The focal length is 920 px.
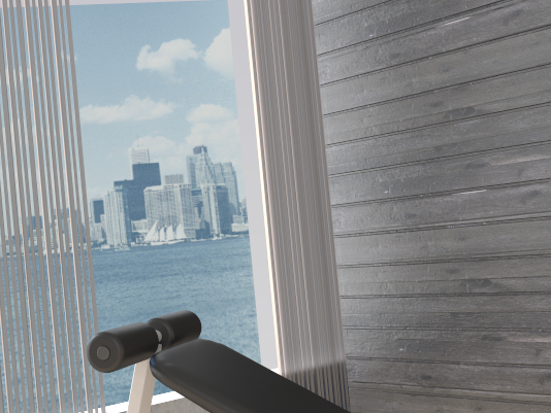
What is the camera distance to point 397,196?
11.6 feet

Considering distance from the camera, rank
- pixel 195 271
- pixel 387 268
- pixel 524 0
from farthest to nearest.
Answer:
pixel 195 271 → pixel 387 268 → pixel 524 0

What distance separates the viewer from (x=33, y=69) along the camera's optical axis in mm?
3446

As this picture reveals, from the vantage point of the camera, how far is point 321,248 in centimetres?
440

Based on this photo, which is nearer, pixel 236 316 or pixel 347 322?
pixel 347 322

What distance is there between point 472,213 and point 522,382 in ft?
2.03

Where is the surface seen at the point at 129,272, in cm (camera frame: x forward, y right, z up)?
(3244, -519, -235)

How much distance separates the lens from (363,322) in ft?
12.1

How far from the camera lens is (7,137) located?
335 centimetres

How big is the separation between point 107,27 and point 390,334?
101 feet

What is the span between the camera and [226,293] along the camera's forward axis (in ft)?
109

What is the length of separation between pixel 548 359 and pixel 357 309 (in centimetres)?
87

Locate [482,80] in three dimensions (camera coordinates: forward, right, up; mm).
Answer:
(3244, 731, 444)

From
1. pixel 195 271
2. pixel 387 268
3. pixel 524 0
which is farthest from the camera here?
pixel 195 271

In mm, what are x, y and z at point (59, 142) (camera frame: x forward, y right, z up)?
(3490, -825, 244)

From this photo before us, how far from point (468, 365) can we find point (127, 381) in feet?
98.5

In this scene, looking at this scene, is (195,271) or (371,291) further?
(195,271)

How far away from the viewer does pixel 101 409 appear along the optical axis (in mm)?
3516

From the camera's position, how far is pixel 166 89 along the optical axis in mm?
33060

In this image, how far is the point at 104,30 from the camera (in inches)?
1287

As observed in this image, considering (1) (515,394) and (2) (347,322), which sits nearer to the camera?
(1) (515,394)

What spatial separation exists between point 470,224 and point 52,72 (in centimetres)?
167

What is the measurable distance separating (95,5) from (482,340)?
31.2 meters
